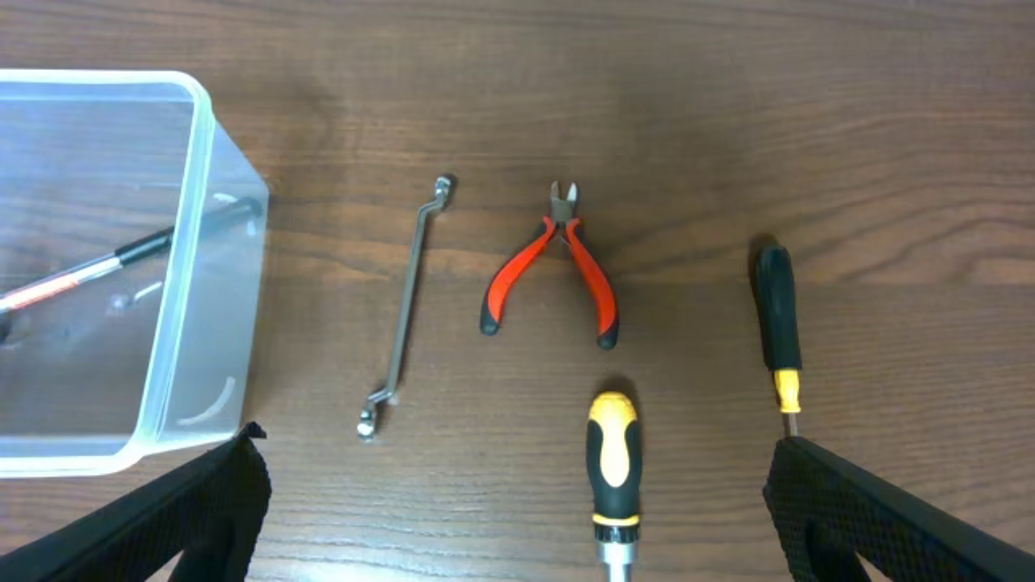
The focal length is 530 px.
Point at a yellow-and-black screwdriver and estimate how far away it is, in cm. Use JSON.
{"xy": [612, 434], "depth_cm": 27.4}
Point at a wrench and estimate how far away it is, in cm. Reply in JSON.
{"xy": [382, 395], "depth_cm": 29.9}
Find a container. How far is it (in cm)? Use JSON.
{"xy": [126, 346], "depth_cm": 31.2}
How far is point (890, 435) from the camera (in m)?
0.30
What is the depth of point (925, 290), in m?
0.33
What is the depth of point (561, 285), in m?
0.33
